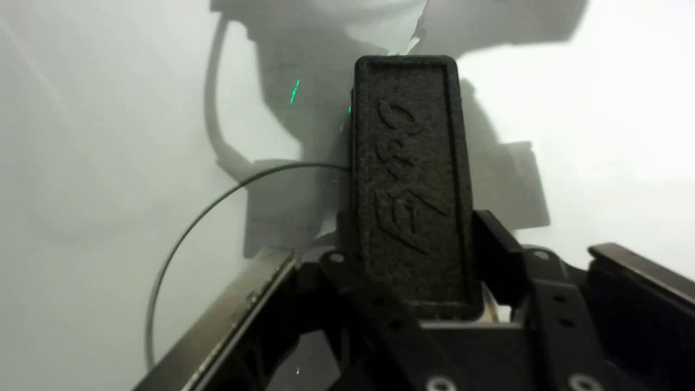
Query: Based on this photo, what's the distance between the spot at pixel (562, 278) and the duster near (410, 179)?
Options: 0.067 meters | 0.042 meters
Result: 0.067 meters
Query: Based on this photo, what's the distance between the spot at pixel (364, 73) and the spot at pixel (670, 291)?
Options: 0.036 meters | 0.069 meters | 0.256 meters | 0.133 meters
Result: 0.133 meters
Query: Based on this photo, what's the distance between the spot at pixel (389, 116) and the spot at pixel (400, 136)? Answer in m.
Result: 0.010 meters
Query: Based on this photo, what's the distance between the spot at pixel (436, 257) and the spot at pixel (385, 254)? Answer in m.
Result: 0.019 meters
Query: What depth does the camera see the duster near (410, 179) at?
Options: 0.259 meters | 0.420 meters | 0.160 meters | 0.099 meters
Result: 0.160 meters
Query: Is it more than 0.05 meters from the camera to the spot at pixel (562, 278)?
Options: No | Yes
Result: Yes
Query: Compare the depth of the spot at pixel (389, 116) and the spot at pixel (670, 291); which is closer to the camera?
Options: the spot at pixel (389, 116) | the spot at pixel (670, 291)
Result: the spot at pixel (670, 291)
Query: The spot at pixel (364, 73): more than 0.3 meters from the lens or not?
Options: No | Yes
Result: No
